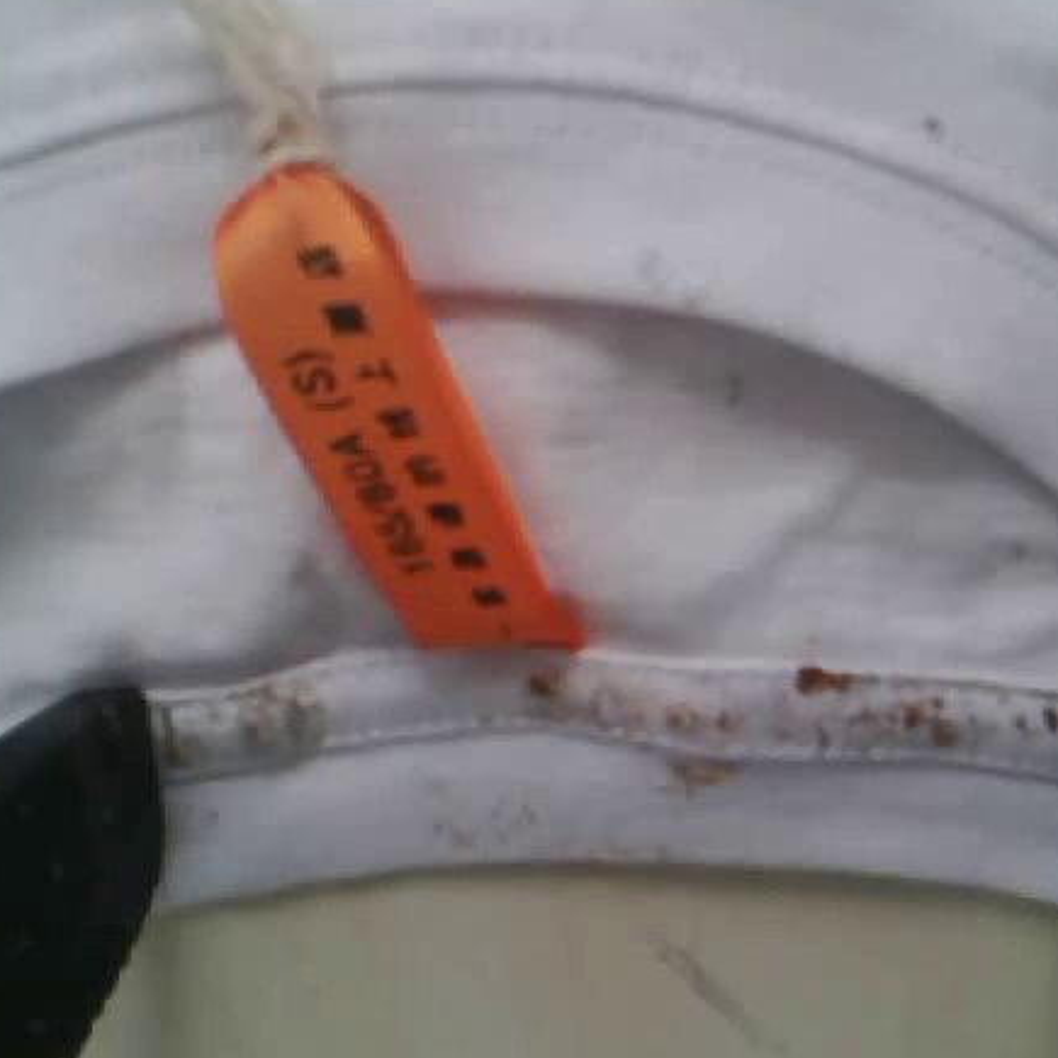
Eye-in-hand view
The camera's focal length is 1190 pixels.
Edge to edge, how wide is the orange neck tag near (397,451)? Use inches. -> 0.5 in
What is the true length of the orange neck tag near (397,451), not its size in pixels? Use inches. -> 1.7 in
